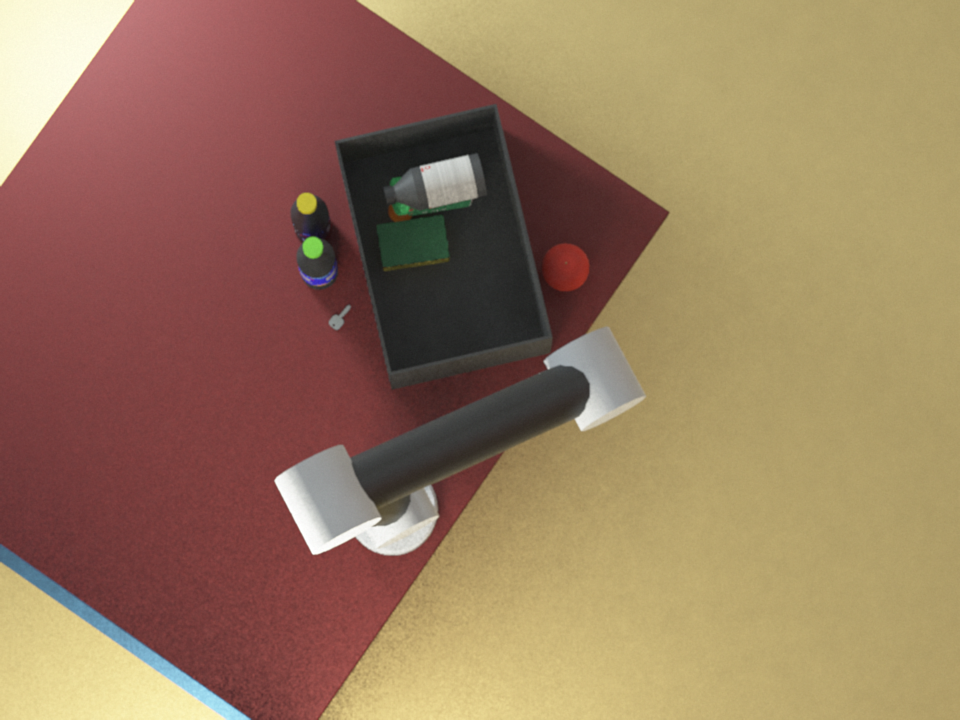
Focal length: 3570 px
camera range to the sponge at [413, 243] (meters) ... 5.68
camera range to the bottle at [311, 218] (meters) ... 5.55
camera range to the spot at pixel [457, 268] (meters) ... 5.72
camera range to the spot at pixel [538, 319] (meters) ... 5.70
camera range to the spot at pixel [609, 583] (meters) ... 6.26
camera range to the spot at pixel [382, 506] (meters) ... 5.11
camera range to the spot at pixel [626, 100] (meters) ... 6.38
